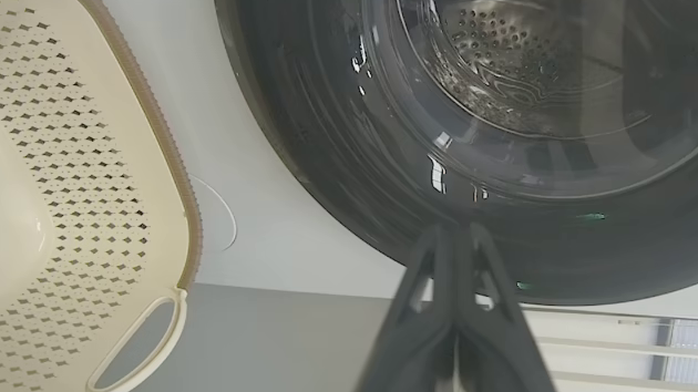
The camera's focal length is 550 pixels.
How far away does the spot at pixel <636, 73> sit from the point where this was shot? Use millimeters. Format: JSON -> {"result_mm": 364}
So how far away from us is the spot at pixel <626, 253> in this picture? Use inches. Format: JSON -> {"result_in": 15.5}
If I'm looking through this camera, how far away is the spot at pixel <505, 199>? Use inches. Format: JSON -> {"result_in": 16.9}
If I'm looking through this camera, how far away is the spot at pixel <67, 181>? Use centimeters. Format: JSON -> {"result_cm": 49.7}
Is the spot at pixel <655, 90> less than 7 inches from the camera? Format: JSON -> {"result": false}
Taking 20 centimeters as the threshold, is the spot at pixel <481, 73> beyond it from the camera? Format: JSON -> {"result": true}
